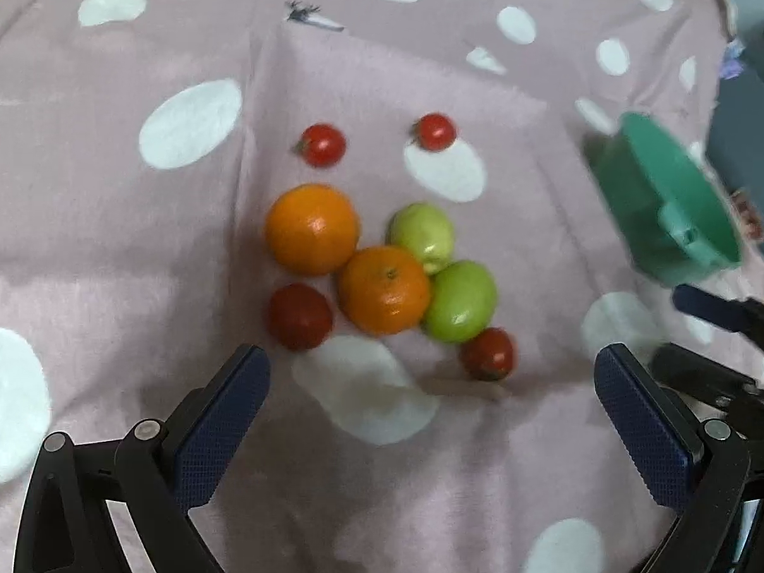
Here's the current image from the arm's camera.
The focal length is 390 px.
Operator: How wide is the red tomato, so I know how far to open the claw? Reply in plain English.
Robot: Probably around 30 millimetres.
